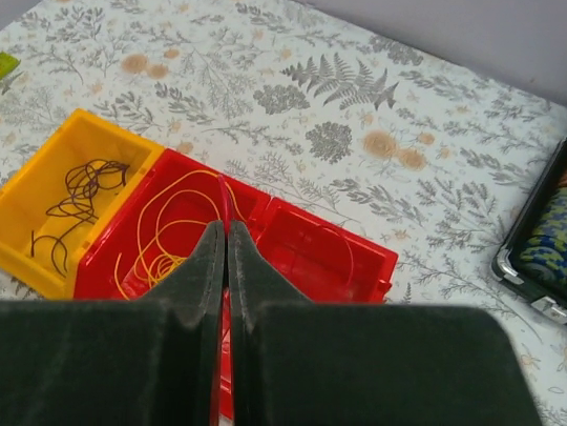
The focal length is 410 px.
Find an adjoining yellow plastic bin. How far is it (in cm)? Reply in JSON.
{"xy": [55, 207], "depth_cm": 47.2}
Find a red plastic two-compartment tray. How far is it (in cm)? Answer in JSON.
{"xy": [334, 265], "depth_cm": 40.3}
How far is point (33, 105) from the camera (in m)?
0.57
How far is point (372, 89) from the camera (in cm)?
54.5
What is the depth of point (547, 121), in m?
0.50
